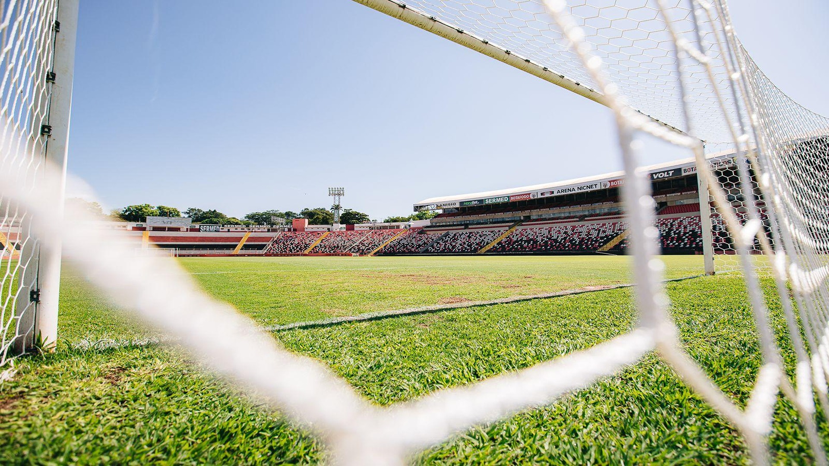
| the white field line located at 444,307 camera depth | 4.84 m |
